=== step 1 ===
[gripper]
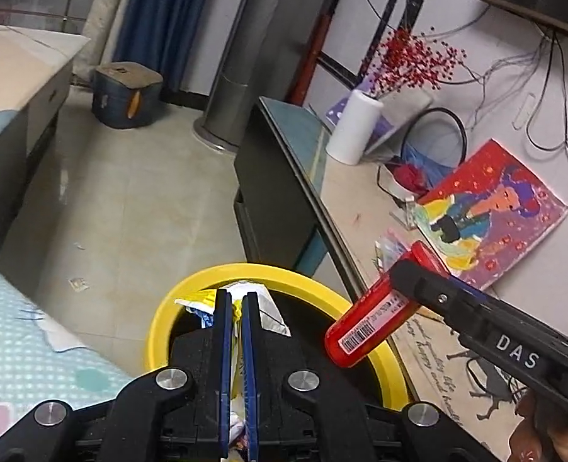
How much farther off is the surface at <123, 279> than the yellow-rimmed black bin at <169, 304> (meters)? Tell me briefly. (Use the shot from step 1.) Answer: Estimated 0.640 metres.
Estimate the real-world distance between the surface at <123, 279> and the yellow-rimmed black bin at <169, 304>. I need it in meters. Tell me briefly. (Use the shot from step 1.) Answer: That's roughly 0.723 metres.
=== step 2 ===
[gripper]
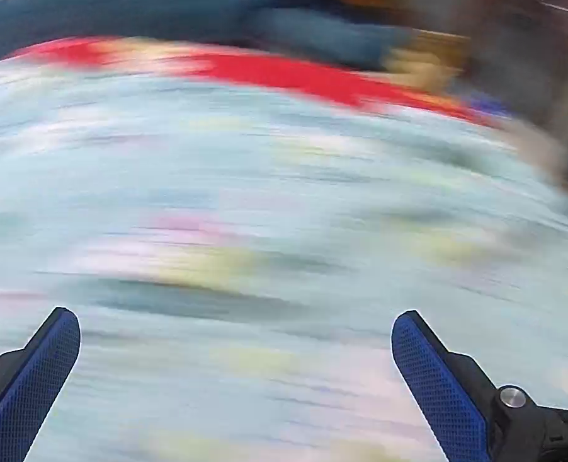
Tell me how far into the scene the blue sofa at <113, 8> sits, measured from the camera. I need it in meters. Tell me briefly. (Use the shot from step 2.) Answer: I'd estimate 1.403 metres.
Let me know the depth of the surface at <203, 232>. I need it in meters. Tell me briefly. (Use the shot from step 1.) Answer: It's roughly 1.285 metres from the lens.
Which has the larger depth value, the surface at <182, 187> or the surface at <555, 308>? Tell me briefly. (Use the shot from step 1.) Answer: The surface at <182, 187> sits farther back.
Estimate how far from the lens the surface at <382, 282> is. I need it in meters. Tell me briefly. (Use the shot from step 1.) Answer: The surface at <382, 282> sits about 0.237 metres away.
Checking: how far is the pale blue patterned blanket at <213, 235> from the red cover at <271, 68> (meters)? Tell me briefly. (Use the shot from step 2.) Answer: Straight line: 0.389 metres.
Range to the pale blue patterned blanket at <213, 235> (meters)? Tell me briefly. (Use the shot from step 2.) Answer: I'd say 0.242 metres.
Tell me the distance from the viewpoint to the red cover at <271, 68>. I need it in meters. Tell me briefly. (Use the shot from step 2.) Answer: Close to 0.543 metres.
